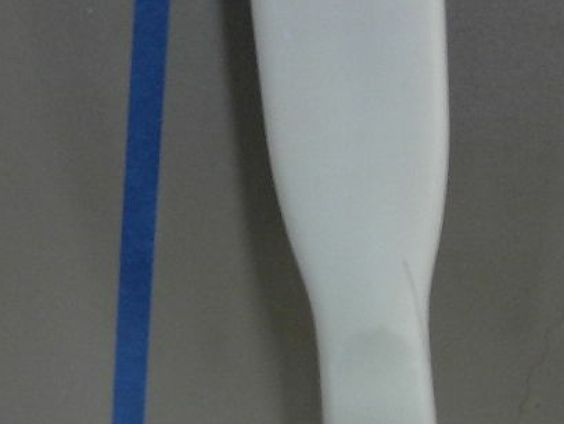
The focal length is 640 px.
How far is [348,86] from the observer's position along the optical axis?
0.534 feet

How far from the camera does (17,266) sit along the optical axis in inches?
7.63

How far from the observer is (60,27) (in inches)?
7.31

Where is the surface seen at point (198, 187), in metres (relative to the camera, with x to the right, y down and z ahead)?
(-0.024, -0.007, 0.188)

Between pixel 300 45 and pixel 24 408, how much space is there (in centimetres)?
13.8

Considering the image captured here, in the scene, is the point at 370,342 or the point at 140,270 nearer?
the point at 370,342

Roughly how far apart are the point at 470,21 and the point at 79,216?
125mm

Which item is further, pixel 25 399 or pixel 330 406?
pixel 25 399

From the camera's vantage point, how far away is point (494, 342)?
0.613ft

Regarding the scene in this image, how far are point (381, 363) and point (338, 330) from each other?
0.01m

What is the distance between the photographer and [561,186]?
181mm

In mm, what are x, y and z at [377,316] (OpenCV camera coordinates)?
(25, 28, 169)

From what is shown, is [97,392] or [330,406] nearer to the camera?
[330,406]

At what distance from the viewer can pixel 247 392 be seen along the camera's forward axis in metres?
0.19

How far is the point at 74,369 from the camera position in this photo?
0.20 metres

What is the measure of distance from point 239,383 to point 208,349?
0.54 inches

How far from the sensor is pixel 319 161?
0.17 m

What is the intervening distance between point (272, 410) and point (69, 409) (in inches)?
2.47

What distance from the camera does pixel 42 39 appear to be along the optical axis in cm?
18.6

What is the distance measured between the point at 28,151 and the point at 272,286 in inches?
3.20

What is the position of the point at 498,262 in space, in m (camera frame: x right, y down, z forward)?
(0.063, 0.015, 0.184)
